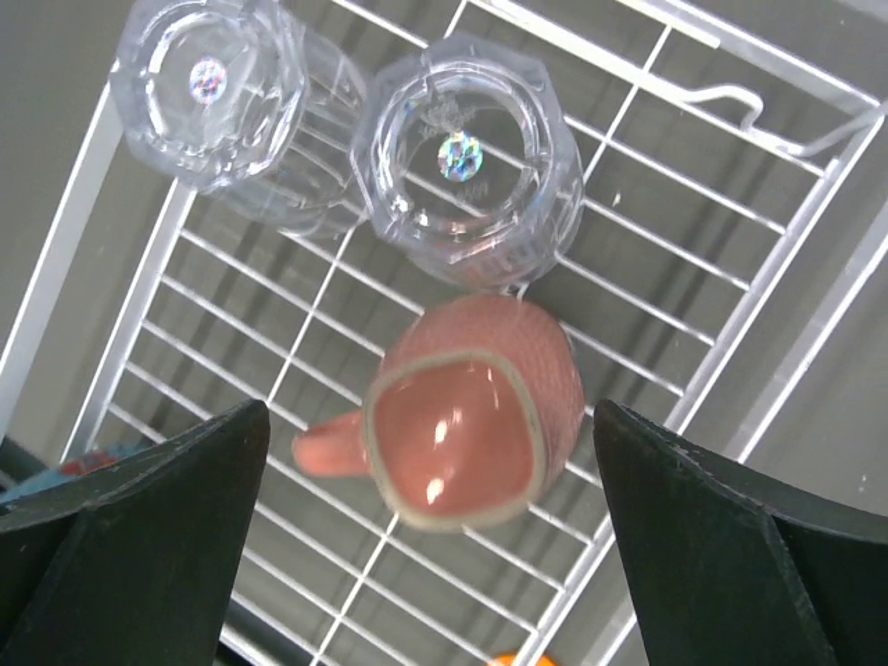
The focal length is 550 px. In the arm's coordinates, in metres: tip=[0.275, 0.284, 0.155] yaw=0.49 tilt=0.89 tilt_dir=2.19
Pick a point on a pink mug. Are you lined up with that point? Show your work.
Pink mug: pixel (472, 430)
Where the gripper would land if lowered straight down: (430, 411)
Gap right in the image ~ 0.011 m
Gap up in the image ~ -0.005 m
Image right, in the arm's axes = (cos(yaw), sin(yaw)) = (cos(0.49), sin(0.49)) = (0.882, 0.471)
Image up, in the arm's axes = (-sin(yaw), cos(yaw)) = (-0.471, 0.882)
Move = gap right * image right + gap up * image up = 0.011 * (0.882, 0.471) + (-0.005) * (-0.471, 0.882) = (0.012, 0.001) m
Target = tip + move = (0.275, 0.284) + (0.012, 0.001) = (0.287, 0.285) m
Distance to move = sqrt(0.012**2 + 0.001**2) = 0.012 m
Lined up (within 0.02 m)? 0.012 < 0.02, so yes
